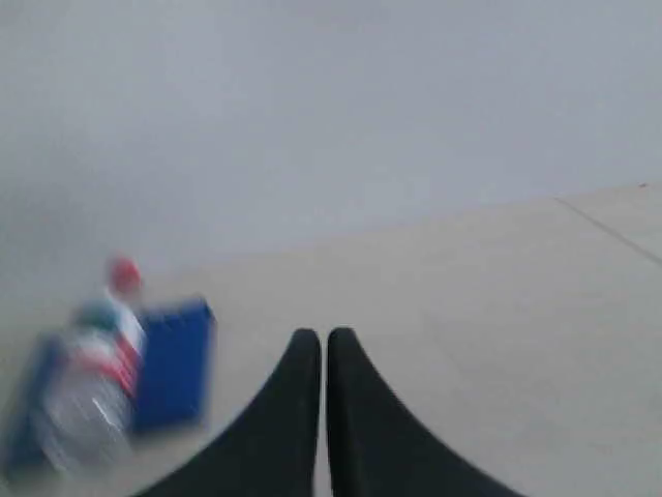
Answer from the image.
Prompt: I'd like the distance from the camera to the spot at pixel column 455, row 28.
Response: 58.7cm

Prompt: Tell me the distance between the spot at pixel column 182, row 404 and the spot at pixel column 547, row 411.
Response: 29.7cm

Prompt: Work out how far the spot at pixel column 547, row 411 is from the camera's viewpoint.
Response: 37.5cm

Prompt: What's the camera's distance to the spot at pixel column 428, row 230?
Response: 70.5cm

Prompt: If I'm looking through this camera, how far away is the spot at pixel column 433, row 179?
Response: 66.9cm

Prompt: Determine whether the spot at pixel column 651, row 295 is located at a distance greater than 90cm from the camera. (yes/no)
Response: no

